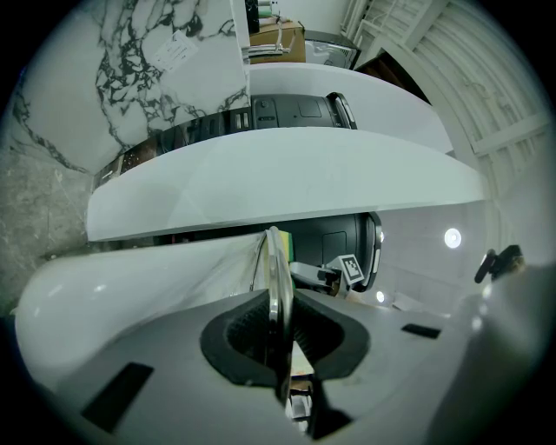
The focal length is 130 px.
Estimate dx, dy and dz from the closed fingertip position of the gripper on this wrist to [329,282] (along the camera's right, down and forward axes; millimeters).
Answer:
(90, 63, 125)

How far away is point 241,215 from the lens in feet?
0.865

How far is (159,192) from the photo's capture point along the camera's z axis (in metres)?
0.262

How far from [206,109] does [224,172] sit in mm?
203

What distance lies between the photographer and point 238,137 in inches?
10.79

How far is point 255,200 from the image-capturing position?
0.873 ft

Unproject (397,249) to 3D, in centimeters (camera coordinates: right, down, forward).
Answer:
(136.7, 31.7, 120.3)

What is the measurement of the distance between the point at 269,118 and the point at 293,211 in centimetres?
61.1

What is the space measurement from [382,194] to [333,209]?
148 mm

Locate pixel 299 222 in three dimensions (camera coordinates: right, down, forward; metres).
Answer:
(0.087, 0.001, 0.570)

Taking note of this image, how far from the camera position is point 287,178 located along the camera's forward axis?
0.886 feet

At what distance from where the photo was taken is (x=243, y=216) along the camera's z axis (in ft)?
0.865

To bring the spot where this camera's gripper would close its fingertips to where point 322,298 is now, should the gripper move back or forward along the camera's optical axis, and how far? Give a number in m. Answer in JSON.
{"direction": "back", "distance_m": 0.027}

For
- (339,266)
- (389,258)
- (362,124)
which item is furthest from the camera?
(389,258)

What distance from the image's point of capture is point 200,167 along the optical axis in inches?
10.56

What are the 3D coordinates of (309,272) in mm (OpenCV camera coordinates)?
(55, 91, 226)

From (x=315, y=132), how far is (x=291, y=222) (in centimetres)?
36.8

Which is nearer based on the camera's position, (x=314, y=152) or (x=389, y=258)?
(x=314, y=152)

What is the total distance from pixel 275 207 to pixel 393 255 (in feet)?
5.466

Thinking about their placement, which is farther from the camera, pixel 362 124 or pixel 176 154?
pixel 362 124

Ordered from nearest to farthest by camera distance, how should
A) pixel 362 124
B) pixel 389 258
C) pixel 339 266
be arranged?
pixel 339 266, pixel 362 124, pixel 389 258

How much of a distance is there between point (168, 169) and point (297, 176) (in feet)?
1.082

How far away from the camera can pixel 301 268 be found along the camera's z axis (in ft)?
0.737

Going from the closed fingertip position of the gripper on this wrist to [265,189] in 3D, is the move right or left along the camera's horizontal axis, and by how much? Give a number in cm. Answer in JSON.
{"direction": "left", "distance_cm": 3.7}

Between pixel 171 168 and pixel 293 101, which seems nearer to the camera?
pixel 171 168

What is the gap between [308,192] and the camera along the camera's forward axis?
0.884 feet

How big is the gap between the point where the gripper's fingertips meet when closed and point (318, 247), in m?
0.501
